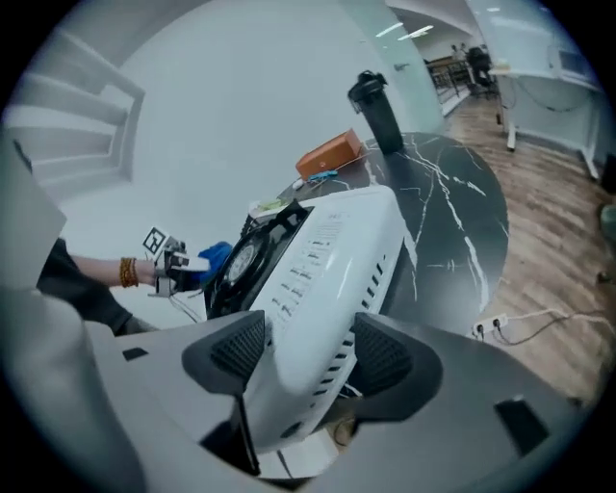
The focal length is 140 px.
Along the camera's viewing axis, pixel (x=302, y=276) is 108 millimeters out.
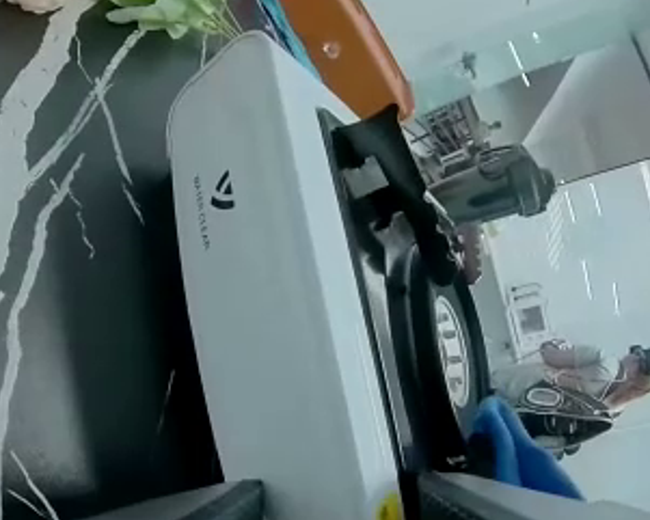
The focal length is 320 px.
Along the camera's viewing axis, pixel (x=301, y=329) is 85 millimeters out.
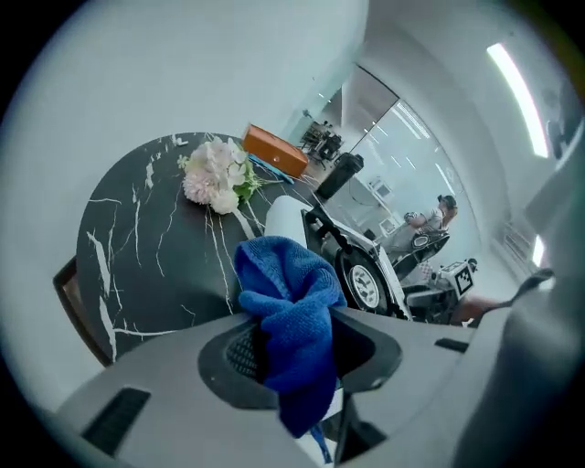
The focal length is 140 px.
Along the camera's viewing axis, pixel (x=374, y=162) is 2085 millimeters out.
